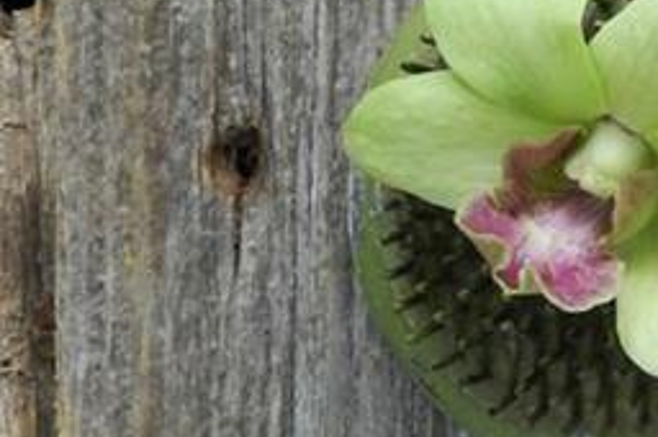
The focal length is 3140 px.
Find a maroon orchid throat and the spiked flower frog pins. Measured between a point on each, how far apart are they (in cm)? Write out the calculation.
Maroon orchid throat: pixel (566, 214), depth ≈ 36.6 cm
Spiked flower frog pins: pixel (633, 191), depth ≈ 36.7 cm
Difference across the image ≈ 0.8 cm
Depth difference = 36.7 - 36.6 = 0.1 cm
Straight-line distance = √(difference across the image² + depth difference²) = √(0.8² + 0.1²) = 0.8 cm
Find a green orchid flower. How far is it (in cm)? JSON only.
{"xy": [638, 147], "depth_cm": 37.0}
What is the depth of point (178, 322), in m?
0.43
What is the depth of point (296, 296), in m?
0.43
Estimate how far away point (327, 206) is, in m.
0.42
